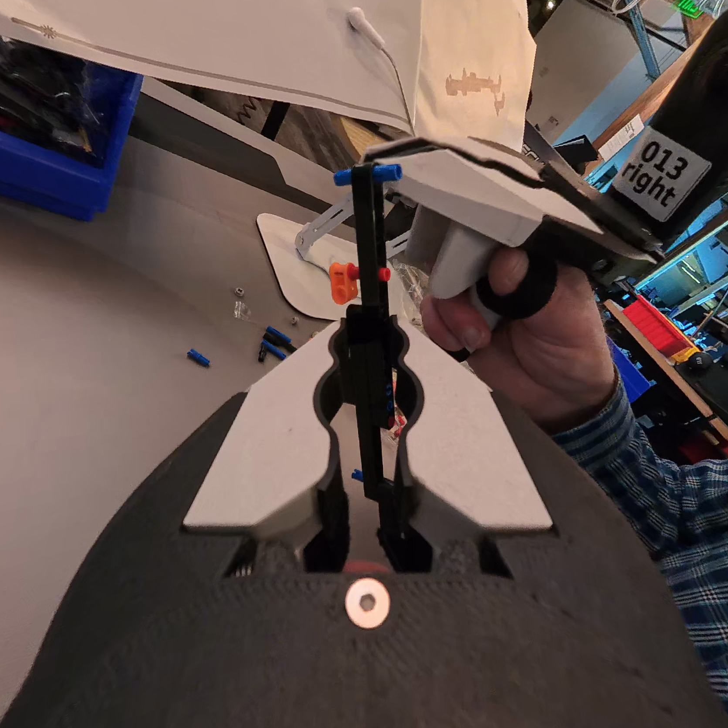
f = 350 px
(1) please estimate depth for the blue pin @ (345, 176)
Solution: 0.118 m
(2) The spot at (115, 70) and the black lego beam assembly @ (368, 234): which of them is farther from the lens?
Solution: the spot at (115, 70)
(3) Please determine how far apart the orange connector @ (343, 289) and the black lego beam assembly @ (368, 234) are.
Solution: 0.022 m
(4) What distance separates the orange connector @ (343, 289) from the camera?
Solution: 0.132 m
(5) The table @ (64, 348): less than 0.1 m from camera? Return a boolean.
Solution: false
